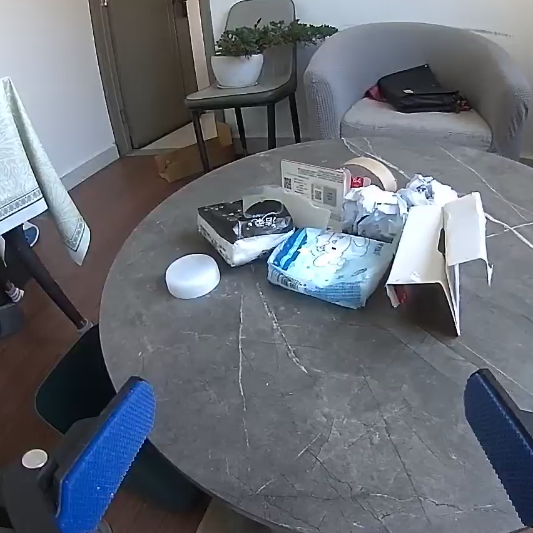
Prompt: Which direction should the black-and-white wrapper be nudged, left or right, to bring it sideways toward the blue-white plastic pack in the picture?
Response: right

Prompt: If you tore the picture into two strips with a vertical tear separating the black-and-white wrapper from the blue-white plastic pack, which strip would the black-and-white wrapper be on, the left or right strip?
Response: left

